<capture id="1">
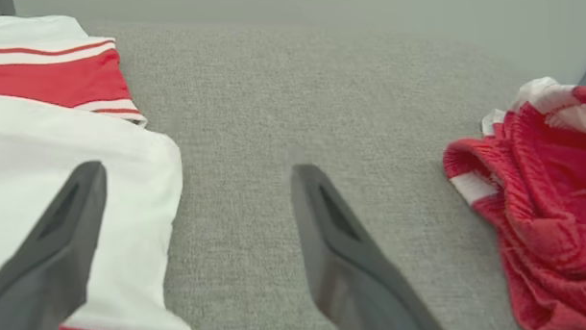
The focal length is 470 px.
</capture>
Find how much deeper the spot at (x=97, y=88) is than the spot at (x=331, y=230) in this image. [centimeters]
16.1 cm
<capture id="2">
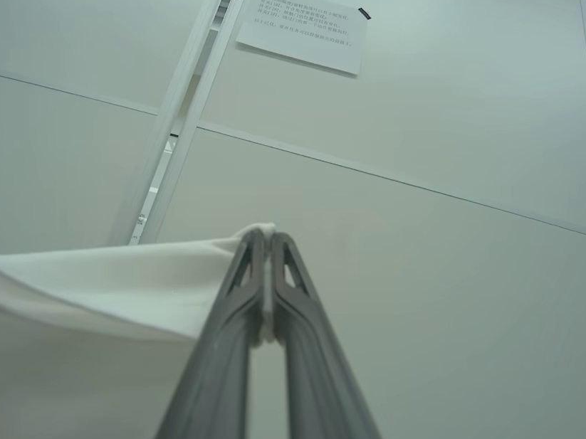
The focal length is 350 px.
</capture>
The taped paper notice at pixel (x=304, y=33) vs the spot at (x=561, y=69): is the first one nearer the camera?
yes
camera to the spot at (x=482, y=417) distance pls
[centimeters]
72.9 cm
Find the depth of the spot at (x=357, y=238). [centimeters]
78.9 cm
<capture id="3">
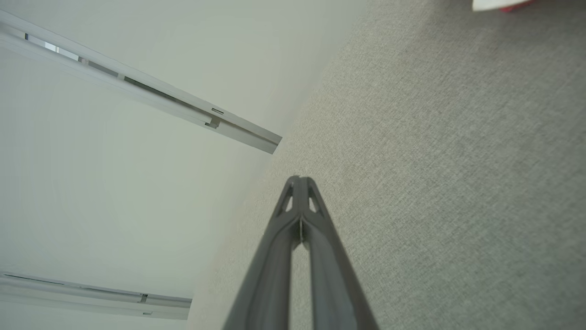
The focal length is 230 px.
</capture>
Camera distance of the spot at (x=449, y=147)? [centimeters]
14.7 cm
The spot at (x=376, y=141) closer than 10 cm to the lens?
no
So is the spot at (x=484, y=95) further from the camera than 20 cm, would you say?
no
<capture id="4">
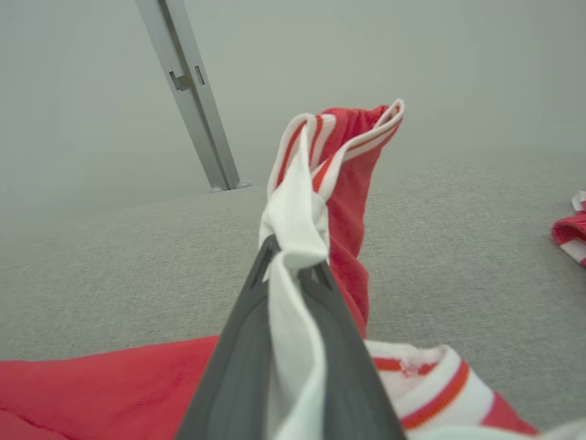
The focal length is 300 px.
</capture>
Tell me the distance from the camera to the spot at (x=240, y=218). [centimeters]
33.6 cm
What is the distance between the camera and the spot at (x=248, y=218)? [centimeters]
33.6 cm
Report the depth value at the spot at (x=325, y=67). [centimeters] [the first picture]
34.8 cm
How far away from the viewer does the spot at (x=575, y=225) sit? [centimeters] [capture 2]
93.4 cm
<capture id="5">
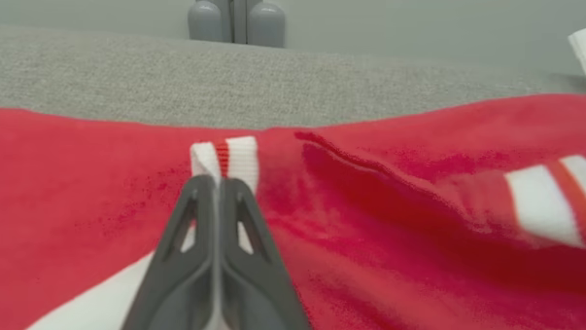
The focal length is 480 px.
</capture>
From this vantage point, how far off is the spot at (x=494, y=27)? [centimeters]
51.3 cm
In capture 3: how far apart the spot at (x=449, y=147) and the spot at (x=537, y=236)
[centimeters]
6.6 cm
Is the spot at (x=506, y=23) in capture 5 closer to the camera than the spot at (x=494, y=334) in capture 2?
yes
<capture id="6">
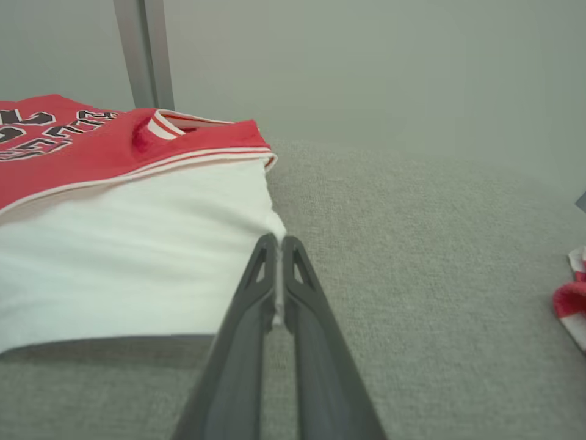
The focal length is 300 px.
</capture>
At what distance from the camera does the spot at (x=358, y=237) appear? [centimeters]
19.5 cm
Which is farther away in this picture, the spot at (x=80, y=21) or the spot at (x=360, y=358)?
the spot at (x=80, y=21)
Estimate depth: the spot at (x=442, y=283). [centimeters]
17.8 cm
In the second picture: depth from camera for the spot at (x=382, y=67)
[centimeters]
95.3 cm
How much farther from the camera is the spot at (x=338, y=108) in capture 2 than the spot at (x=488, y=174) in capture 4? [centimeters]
55.3 cm
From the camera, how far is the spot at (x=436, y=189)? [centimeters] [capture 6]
26.7 cm
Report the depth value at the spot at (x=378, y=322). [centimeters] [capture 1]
7.5 cm
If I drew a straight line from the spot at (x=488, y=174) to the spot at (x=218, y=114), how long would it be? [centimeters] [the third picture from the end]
51.3 cm
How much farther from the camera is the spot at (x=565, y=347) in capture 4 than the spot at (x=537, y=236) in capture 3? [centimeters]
7.3 cm
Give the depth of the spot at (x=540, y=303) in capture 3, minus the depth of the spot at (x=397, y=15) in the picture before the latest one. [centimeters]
-42.2 cm
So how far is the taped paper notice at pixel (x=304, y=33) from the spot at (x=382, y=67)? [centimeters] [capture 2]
22.7 cm
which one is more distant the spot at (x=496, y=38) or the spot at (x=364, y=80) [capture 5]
the spot at (x=496, y=38)
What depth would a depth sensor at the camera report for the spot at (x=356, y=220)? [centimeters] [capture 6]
20.9 cm
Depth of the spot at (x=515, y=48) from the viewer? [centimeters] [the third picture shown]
13.1 cm
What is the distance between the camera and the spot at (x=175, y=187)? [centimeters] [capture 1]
20.7 cm
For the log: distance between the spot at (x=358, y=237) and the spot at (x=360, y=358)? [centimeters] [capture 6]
7.9 cm
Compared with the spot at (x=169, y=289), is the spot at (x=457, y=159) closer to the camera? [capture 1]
no
